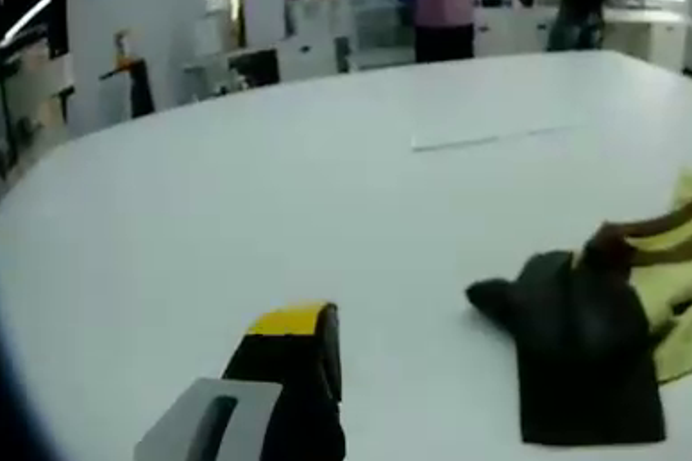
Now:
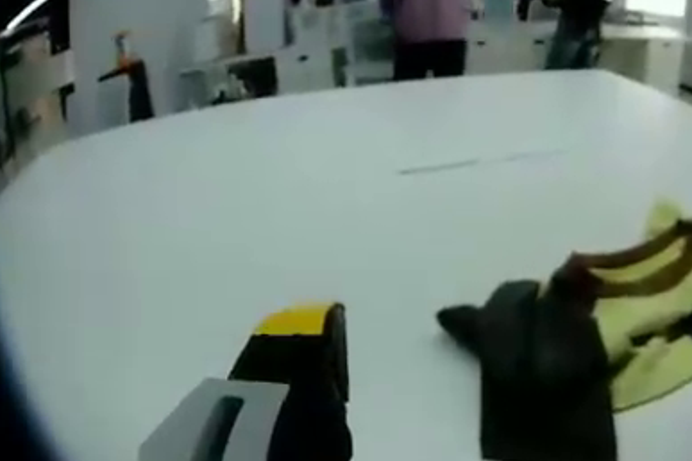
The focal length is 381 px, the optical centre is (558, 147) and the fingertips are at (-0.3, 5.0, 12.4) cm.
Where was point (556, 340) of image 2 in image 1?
[596, 310]
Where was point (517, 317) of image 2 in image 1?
[553, 288]
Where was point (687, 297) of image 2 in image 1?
out of view
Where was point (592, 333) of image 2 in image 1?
[632, 302]
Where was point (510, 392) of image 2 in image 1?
[548, 366]
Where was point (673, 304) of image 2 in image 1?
out of view
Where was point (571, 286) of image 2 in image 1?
[604, 256]
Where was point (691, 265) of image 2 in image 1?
out of view
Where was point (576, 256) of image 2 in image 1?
[608, 225]
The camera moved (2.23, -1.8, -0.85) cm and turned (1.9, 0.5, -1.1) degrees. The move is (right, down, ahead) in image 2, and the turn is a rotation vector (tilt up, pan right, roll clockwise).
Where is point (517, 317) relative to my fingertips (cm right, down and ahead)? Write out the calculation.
In image 1: (553, 288)
Lens distortion: too large to triangulate
Depth by eye ≈ 25.4 cm
Right of the camera ≈ -2.9 cm
Down from the camera ≈ 12.3 cm
Offset = (right, down, depth) - fingertips = (-2.9, 12.3, 25.4) - (-0.3, 5.0, 12.4) = (-2.6, 7.3, 13.0) cm
If I closed now, would that point be between the fingertips? no
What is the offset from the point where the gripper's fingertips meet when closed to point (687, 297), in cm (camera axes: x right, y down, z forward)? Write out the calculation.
In image 1: out of view, so can't triangulate
Depth by eye ≈ 28.9 cm
Right of the camera ≈ 10.9 cm
Down from the camera ≈ 12.7 cm
Offset = (right, down, depth) - fingertips = (10.9, 12.7, 28.9) - (-0.3, 5.0, 12.4) = (11.2, 7.7, 16.5) cm
If I closed now, would that point be between the fingertips? no
